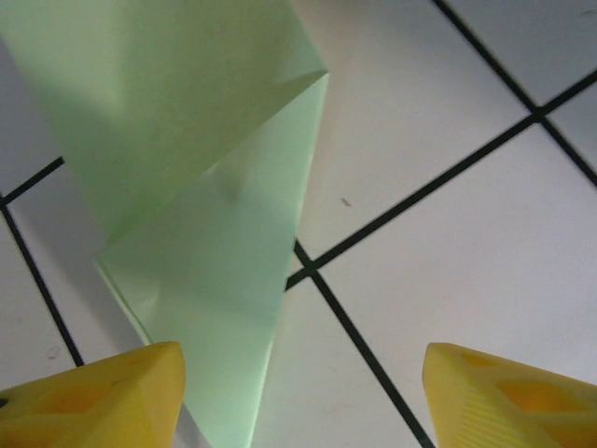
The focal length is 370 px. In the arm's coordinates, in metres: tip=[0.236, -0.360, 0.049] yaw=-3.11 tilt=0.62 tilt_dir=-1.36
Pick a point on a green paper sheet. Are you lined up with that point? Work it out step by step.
Green paper sheet: at (181, 105)
Spot straight below the gripper: (315, 336)
Gap right in the image ≈ -0.056 m
Gap up in the image ≈ 0.093 m
Image right, in the arm's axes = (cos(yaw), sin(yaw)) = (cos(-3.11), sin(-3.11)) = (-1.000, -0.032)
Image up, in the arm's axes = (-sin(yaw), cos(yaw)) = (0.032, -1.000)
Move = gap right × image right + gap up × image up = -0.056 × (-1.000, -0.032) + 0.093 × (0.032, -1.000) = (0.059, -0.091) m
Goal = tip + move = (0.236, -0.360) + (0.059, -0.091) = (0.295, -0.451) m
Length of the move = √(0.059² + (-0.091)²) = 0.108 m
Lined up (within 0.02 m)? 0.108 ≥ 0.02, so no
